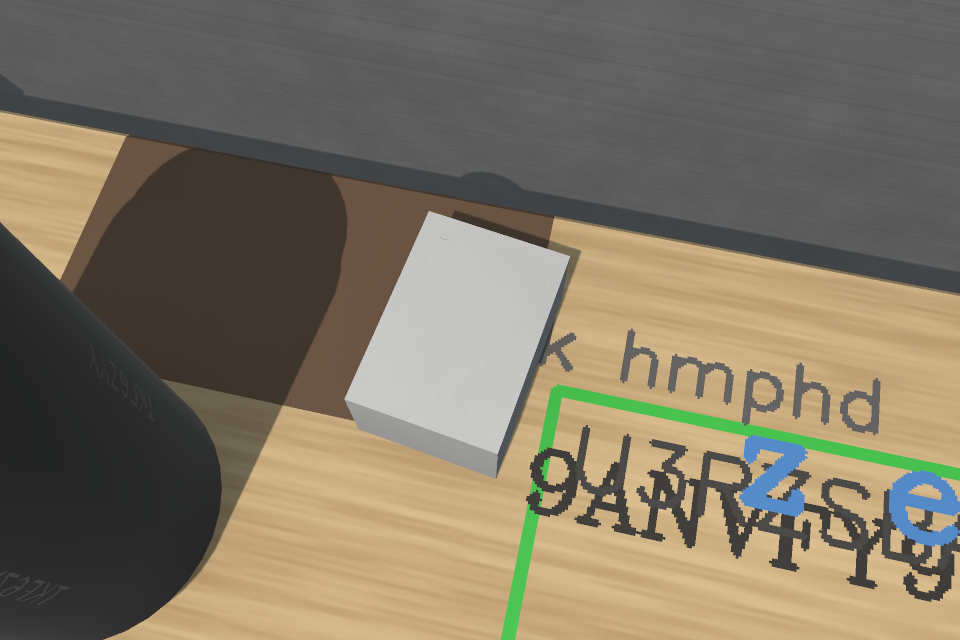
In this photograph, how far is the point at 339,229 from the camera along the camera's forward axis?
26.3 centimetres

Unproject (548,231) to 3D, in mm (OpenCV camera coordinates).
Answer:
(21, -27, 262)

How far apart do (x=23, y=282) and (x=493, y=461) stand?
0.119 m

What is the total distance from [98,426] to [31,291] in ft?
0.098

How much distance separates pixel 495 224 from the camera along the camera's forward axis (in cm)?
26.3

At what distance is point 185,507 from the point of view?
0.199 meters

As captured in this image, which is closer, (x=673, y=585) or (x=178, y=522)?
(x=178, y=522)

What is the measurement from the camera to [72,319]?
149 mm

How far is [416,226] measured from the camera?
0.263m

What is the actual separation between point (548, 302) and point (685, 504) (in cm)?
6.5

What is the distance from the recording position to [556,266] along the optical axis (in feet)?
0.748

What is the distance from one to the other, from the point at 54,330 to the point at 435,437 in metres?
0.099

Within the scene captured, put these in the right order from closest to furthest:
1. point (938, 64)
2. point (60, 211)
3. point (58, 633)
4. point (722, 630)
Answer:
point (58, 633) → point (722, 630) → point (60, 211) → point (938, 64)

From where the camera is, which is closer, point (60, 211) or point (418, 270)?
point (418, 270)

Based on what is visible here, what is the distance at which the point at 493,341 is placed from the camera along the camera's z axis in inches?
8.65

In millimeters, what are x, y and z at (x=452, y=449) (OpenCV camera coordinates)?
(-7, 33, 220)

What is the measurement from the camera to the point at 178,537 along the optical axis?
20.0cm

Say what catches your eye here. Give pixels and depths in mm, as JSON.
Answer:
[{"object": "block", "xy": [459, 343], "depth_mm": 220}]
